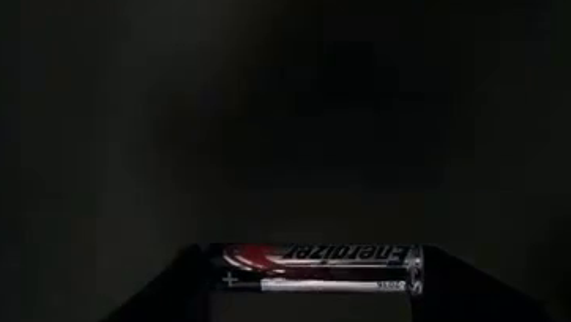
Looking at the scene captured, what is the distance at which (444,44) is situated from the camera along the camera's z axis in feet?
0.541

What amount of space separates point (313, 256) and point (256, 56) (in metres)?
0.085

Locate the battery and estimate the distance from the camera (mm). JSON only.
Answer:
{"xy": [319, 256], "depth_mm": 100}

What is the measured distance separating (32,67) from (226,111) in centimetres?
6.6

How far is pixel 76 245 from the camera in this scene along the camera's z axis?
0.179 m

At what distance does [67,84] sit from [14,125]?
24 millimetres

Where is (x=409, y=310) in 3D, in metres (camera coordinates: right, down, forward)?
(0.044, 0.053, 0.184)

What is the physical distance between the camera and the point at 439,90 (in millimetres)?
168

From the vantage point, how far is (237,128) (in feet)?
0.558

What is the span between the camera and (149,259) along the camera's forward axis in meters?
0.180

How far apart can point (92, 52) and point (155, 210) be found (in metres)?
0.057

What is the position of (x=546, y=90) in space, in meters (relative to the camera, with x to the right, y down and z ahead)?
(0.083, -0.022, 0.168)

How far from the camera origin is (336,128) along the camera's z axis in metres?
0.170

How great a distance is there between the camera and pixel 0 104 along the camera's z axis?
0.168 metres

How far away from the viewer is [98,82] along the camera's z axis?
167 mm
